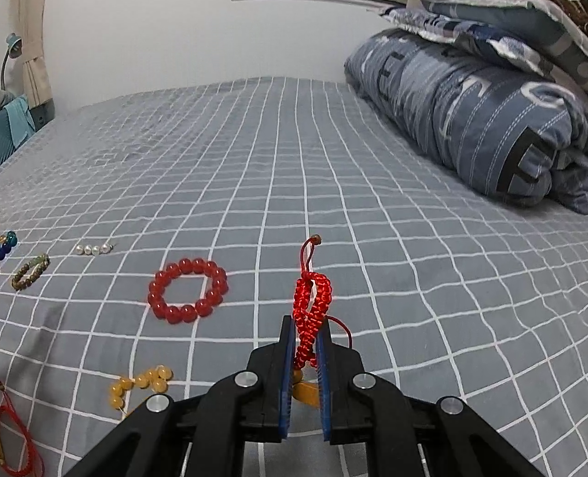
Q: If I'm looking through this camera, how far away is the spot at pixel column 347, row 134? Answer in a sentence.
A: The spot at pixel column 347, row 134 sits 26.2 inches from the camera.
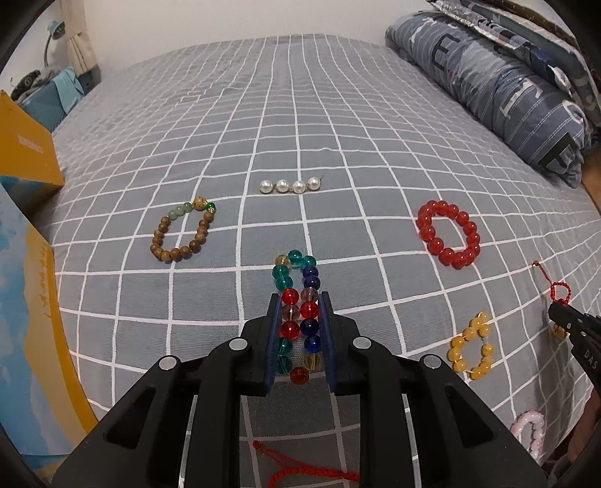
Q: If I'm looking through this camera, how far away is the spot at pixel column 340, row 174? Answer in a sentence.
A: The spot at pixel column 340, row 174 sits 8.7 inches from the camera.
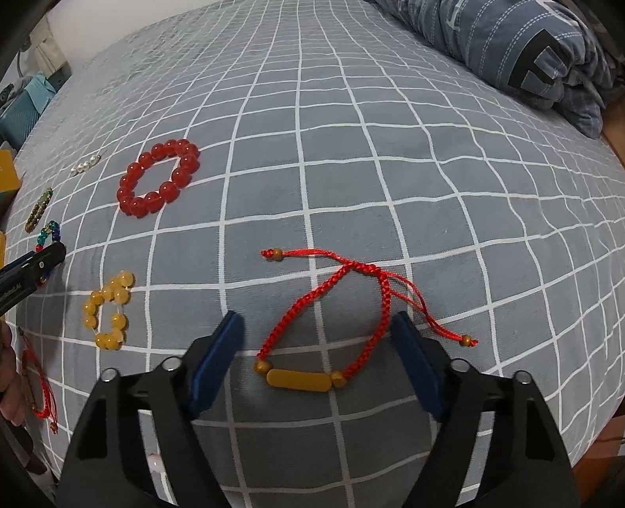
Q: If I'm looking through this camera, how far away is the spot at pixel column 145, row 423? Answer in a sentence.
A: The spot at pixel column 145, row 423 sits 3.4 inches from the camera.
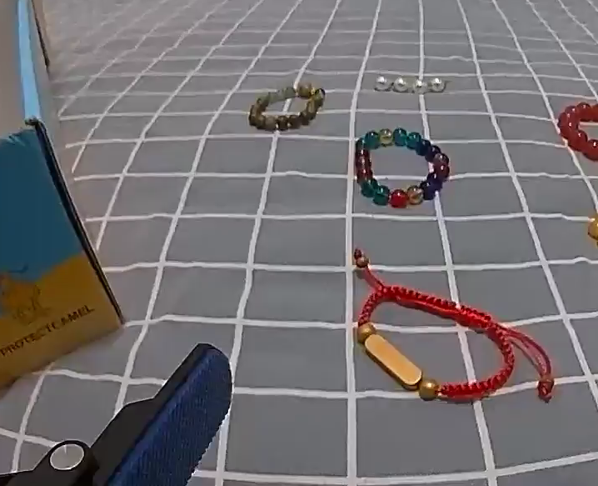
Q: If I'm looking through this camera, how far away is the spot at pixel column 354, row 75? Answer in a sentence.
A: The spot at pixel column 354, row 75 sits 16.1 inches from the camera.
